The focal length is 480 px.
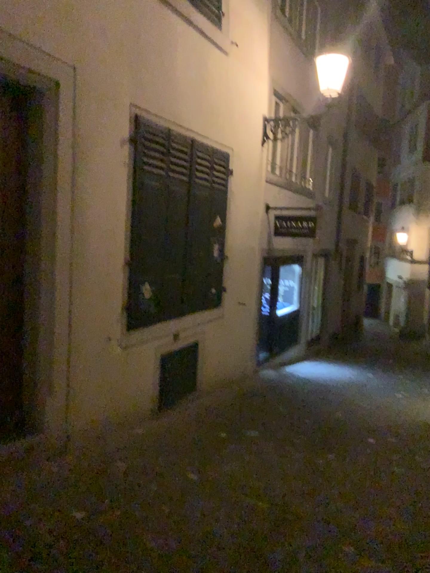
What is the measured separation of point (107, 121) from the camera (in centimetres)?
402

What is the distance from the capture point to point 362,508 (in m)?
3.32

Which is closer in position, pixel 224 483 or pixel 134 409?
pixel 224 483

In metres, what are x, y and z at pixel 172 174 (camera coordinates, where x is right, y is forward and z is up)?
(-0.43, 4.89, 1.09)

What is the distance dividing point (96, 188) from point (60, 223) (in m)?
0.51

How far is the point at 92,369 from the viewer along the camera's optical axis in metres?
4.16

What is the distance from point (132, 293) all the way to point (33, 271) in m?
1.22

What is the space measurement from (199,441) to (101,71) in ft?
10.4

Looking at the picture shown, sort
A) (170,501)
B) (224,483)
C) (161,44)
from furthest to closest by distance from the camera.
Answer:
(161,44) > (224,483) > (170,501)

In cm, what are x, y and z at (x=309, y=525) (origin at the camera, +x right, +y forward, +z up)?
(63, 315, -163)

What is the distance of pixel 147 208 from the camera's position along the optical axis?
15.5 feet

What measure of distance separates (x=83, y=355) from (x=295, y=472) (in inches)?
79.8

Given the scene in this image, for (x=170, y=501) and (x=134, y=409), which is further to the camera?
(x=134, y=409)

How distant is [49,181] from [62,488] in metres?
2.18

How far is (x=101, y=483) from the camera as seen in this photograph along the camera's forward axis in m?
3.37

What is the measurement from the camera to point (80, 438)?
12.6ft

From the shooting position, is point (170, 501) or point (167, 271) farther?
point (167, 271)

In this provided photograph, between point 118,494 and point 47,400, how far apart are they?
3.12ft

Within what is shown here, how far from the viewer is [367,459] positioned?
4.14 m

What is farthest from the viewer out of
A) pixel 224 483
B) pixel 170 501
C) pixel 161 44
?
pixel 161 44

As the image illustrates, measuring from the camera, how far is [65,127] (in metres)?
3.59

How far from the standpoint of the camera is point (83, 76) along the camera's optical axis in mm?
3688

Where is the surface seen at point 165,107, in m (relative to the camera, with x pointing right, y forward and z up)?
(-0.48, 4.75, 1.73)
